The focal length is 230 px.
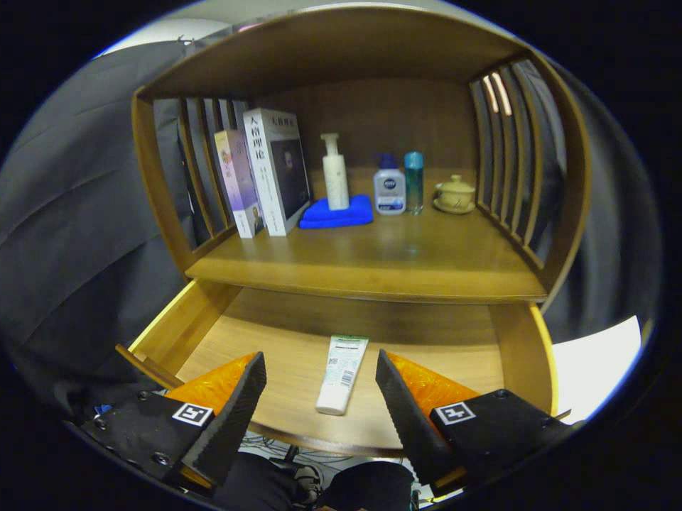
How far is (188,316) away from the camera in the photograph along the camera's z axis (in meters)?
0.311

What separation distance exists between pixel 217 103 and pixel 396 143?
0.407 m

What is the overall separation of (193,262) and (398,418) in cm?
40.5

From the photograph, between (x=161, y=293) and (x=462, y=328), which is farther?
(x=161, y=293)

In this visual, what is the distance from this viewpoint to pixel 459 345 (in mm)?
291

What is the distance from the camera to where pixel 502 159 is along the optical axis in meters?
0.310

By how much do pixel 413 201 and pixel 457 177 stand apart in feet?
0.391

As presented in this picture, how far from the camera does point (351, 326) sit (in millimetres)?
354

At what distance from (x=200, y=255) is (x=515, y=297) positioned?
1.599 feet

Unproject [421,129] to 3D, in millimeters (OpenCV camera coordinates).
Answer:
(184, -322, 423)

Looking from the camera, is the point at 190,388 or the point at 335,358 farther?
the point at 335,358

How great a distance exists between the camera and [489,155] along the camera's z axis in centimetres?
36.0

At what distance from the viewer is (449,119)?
389mm

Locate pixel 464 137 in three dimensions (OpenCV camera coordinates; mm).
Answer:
(281, -306, 403)

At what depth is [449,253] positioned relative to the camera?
30.5cm

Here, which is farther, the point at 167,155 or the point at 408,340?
the point at 167,155

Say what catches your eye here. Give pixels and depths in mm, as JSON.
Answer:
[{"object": "slim teal bottle", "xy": [413, 180], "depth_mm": 411}, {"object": "white pump bottle", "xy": [334, 174], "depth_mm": 435}, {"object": "pulled-out drawer", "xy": [177, 326], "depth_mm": 286}, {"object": "white tube", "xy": [343, 374], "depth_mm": 258}, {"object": "small lidded yellow cup", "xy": [455, 193], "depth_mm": 406}, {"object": "folded blue cloth", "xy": [336, 218], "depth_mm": 424}]

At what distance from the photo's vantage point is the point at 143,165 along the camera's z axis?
0.225m
